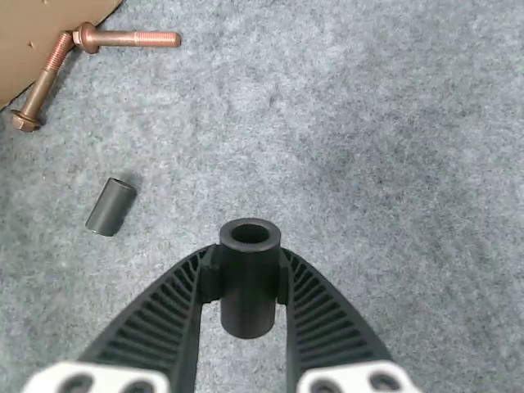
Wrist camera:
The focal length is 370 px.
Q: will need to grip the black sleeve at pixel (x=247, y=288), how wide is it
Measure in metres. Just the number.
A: 0.020
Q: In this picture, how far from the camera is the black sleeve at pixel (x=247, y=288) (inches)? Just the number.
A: 4.7
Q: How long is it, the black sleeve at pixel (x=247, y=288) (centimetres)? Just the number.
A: 4.2
